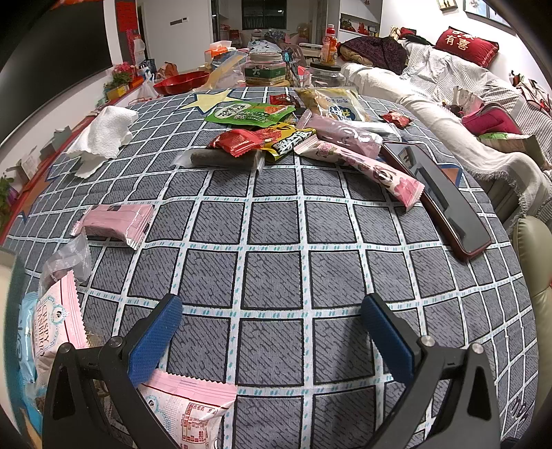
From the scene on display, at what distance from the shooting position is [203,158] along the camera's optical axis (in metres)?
0.22

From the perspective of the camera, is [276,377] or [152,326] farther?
[276,377]

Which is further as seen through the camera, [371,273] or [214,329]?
[371,273]

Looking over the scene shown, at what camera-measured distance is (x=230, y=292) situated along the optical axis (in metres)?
0.14

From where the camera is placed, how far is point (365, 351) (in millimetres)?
108

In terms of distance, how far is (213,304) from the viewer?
0.13 m

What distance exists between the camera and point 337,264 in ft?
0.48

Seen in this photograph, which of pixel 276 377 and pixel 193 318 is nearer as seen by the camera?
pixel 276 377

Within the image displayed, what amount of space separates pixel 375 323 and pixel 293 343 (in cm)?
4.9

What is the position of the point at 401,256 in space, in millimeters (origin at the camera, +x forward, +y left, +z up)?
(149, -105, -17)

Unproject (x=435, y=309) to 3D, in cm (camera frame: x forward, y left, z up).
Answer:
(11.9, -12.5, -5.7)

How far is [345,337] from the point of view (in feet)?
0.38

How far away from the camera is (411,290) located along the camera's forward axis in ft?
0.43

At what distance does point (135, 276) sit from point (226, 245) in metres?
0.08

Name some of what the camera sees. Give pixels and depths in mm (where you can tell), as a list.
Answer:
- pink cracker bag (186, 404)
- flat pink packet (114, 225)
- checked tablecloth (276, 242): 160 mm
- phone (435, 193)
- long pink wrapper (366, 169)

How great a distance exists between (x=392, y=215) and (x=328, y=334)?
0.412 feet

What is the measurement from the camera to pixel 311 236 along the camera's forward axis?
0.534 feet

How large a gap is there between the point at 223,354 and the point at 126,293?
0.09 meters
